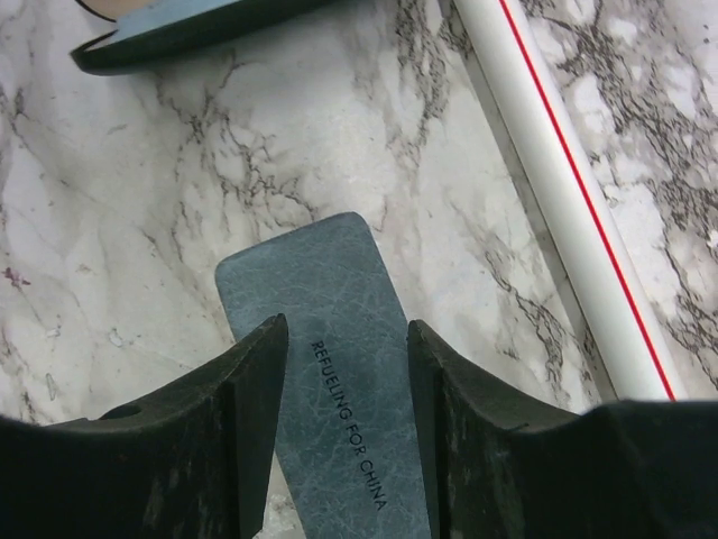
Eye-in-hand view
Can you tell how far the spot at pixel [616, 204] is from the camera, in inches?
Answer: I'd say 8.2 in.
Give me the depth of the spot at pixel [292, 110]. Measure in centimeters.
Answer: It's 21.7 cm away.
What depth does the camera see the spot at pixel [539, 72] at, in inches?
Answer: Looks like 7.3 in.
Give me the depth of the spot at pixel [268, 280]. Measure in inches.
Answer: Around 6.8 in.
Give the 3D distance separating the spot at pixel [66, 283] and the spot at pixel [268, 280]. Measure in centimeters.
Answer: Roughly 11.2 cm.
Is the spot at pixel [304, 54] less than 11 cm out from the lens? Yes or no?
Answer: no
